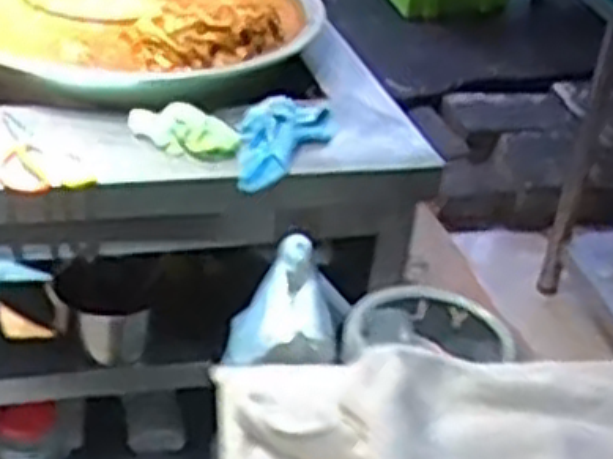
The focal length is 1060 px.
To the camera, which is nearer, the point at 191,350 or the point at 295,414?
the point at 295,414

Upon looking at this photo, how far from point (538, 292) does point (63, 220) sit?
65.89 inches

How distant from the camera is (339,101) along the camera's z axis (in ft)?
4.88

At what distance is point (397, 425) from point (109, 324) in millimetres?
800

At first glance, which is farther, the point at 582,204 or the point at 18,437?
the point at 582,204

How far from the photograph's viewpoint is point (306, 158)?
4.406 feet

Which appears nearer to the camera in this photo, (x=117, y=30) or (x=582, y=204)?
(x=117, y=30)

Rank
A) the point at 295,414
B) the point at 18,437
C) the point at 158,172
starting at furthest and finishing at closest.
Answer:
the point at 18,437
the point at 158,172
the point at 295,414

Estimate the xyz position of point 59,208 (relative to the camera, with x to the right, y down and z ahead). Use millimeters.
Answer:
(-280, -23, 1191)

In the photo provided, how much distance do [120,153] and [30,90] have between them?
0.19 m

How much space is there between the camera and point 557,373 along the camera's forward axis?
2.532ft

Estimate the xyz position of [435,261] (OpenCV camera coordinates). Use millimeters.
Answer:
(323, 78, 2689)

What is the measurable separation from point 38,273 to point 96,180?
46.0 cm

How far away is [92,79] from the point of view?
134.3cm

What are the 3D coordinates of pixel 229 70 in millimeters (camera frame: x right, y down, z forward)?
(-99, -205, 1359)

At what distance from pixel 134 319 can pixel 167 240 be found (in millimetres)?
167

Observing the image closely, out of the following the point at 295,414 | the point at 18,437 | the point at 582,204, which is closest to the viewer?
the point at 295,414

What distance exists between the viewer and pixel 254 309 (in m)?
1.33

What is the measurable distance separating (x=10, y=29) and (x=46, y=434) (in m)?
0.59

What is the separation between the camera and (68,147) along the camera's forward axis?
4.089ft

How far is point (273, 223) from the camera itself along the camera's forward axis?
1301 millimetres

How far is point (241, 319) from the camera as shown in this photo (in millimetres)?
1356

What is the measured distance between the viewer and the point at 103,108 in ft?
4.39
